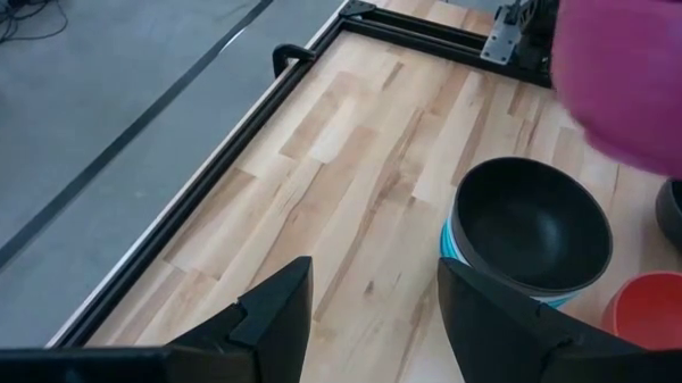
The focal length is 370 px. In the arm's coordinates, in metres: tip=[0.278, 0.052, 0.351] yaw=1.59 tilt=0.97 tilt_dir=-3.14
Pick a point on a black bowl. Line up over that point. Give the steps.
Black bowl: pixel (532, 229)
Spot straight below the gripper: below the image
Error right in the image ≈ 0.206 m
Error up in the image ≈ 0.172 m
Image right, in the arm's axes = (cos(yaw), sin(yaw)) = (cos(1.59), sin(1.59)) = (-0.019, 1.000)
Image up, in the arm's axes = (-sin(yaw), cos(yaw)) = (-1.000, -0.019)
Move = error right × image right + error up × image up = 0.206 × (-0.019, 1.000) + 0.172 × (-1.000, -0.019) = (-0.176, 0.203) m
New position = tip + move = (0.278, 0.052) + (-0.176, 0.203) = (0.102, 0.255) m
Distance to move = √((-0.176)² + 0.203²) = 0.269 m
Lined up before the move (within 0.02 m)? 0.269 ≥ 0.02, so no
